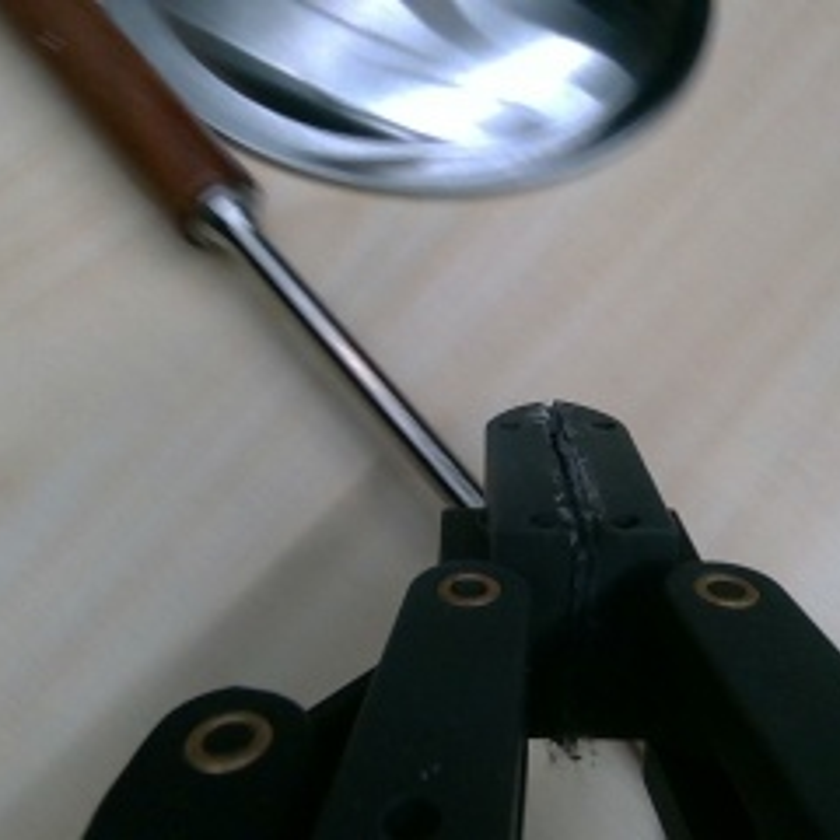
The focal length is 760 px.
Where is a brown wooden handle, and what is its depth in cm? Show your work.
Location: (176, 148)
Edge pixels: (98, 117), (153, 69)
Apparent size = √((153 - 98)² + (117 - 69)²) = 73 px
Physical size ≈ 1.5 cm
Distance = focal length × physical size / apparent size = 760 × 1.5 / 73 = 15.6 cm
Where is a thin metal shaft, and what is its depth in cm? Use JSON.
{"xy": [229, 218], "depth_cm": 14.1}
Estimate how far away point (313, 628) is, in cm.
12.7
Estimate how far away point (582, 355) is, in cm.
15.3
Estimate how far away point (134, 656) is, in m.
0.12
